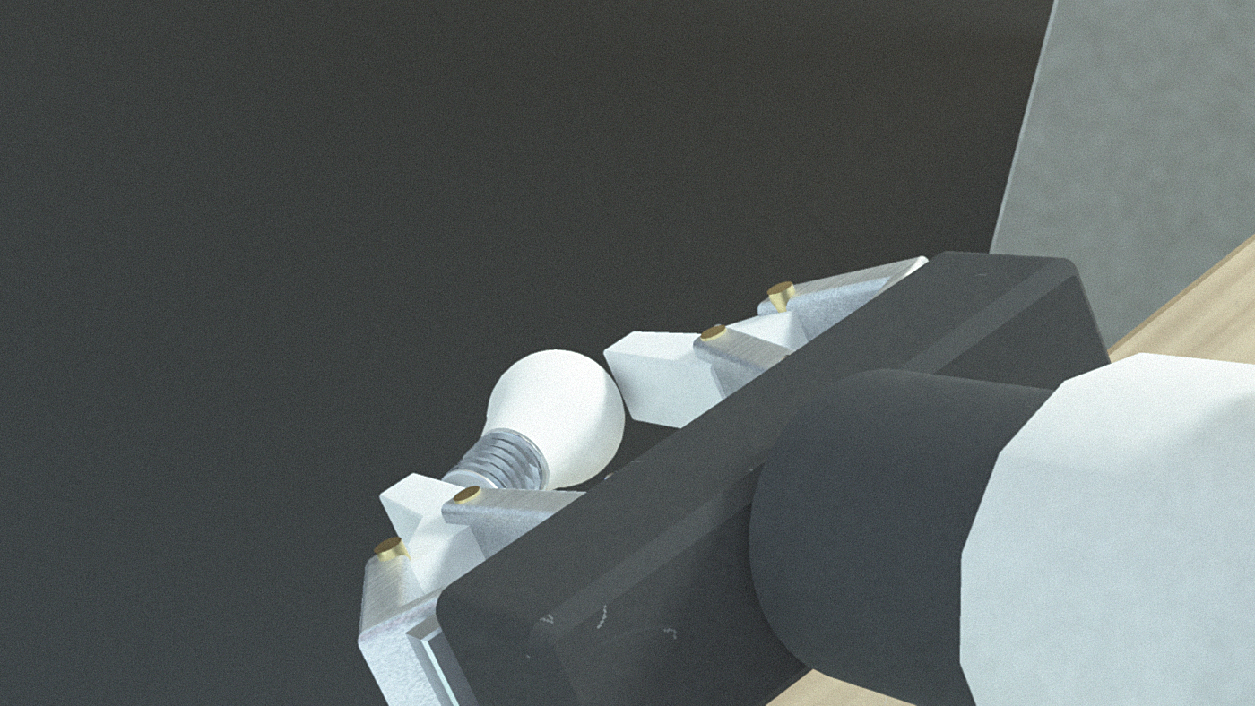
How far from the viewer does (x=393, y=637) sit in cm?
31.2

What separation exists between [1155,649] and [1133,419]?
0.028 meters

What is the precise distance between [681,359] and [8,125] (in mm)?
1273

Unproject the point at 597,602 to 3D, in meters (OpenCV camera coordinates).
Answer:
(-0.004, 0.032, 0.279)

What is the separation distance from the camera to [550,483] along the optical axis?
374 millimetres

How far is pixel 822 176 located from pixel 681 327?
0.510 feet

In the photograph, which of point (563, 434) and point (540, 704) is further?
point (563, 434)

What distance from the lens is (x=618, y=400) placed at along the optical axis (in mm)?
382

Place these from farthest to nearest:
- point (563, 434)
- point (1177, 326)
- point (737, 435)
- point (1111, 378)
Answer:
point (1177, 326), point (563, 434), point (737, 435), point (1111, 378)

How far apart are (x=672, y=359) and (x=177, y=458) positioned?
1.093 m

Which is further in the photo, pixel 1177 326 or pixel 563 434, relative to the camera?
pixel 1177 326

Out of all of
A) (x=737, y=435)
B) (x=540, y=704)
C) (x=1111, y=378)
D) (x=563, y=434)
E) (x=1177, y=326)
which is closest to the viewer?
(x=1111, y=378)

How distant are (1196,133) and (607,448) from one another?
2.870 ft

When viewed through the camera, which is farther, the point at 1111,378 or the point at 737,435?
the point at 737,435

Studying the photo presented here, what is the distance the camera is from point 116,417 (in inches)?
56.42

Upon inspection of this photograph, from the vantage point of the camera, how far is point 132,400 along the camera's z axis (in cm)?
143.9

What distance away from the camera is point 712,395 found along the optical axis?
1.187 ft

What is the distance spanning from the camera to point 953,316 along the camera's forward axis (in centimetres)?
31.3

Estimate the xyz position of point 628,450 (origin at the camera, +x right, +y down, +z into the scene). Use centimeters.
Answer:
(0.1, 6.3, 141.9)

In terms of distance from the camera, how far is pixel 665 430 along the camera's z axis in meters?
1.426

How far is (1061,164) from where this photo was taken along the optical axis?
4.130 feet

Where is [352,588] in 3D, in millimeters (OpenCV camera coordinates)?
(-171, 146, 1372)

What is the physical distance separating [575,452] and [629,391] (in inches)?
0.68
